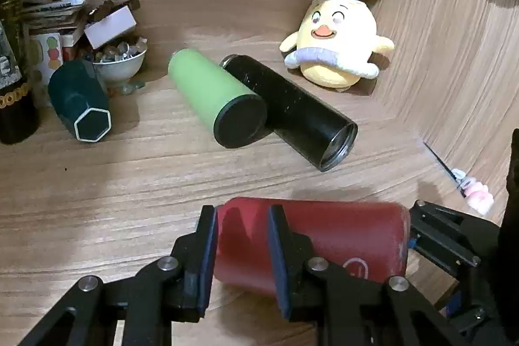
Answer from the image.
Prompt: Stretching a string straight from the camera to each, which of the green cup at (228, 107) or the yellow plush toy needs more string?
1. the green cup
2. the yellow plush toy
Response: 2

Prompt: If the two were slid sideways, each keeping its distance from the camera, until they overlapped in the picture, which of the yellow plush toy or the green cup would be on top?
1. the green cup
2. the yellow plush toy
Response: 1

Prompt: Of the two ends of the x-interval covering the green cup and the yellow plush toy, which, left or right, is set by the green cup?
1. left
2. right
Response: 1

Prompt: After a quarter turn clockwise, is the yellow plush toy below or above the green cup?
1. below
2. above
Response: 1

